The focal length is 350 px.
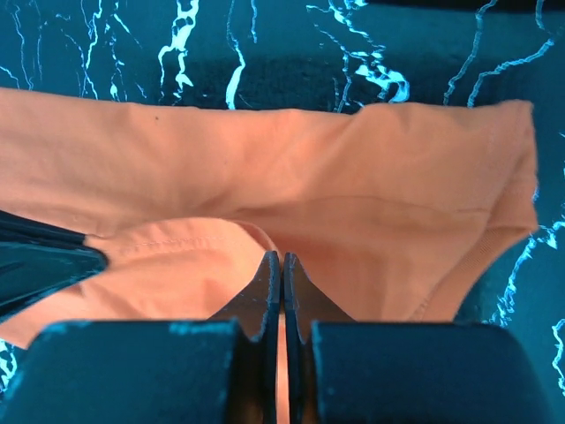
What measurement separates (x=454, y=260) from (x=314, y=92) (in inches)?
4.72

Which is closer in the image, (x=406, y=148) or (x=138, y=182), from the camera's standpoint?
(x=406, y=148)

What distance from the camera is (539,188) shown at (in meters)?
0.174

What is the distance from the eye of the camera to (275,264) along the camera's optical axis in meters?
0.128

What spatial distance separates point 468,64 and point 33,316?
36.1 centimetres

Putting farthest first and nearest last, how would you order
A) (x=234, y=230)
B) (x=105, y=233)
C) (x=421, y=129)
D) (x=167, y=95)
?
(x=105, y=233) > (x=167, y=95) > (x=234, y=230) > (x=421, y=129)

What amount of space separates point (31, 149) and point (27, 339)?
16.2 cm

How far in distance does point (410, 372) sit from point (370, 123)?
156 millimetres

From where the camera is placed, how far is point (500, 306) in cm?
18.7

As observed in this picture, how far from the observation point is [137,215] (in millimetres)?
242

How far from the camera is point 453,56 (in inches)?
6.99

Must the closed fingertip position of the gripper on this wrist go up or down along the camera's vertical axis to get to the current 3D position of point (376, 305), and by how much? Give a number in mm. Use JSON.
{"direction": "down", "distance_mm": 31}

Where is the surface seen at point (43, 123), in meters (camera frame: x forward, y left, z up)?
(0.256, 0.182, 0.069)

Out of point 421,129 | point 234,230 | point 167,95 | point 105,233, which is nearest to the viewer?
point 421,129

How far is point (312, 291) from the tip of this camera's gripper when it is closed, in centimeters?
5.0

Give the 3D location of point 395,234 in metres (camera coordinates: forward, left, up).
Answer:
(0.184, -0.058, -0.010)

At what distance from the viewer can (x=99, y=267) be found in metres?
0.178

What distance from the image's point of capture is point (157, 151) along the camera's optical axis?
0.228 m

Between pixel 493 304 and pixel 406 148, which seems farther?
pixel 493 304

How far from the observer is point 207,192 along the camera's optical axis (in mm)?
221

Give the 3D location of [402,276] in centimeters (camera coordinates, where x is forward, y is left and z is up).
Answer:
(18.6, -6.3, -3.3)

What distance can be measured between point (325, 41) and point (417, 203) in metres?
0.105

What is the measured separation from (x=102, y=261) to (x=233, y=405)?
0.166m

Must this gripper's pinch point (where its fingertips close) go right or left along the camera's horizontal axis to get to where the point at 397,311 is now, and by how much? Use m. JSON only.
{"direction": "right", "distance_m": 0.064}

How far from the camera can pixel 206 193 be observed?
0.222 meters

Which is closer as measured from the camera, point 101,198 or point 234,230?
point 234,230

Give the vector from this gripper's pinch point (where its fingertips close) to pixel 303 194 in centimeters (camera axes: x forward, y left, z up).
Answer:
(4.5, -1.1, 3.1)
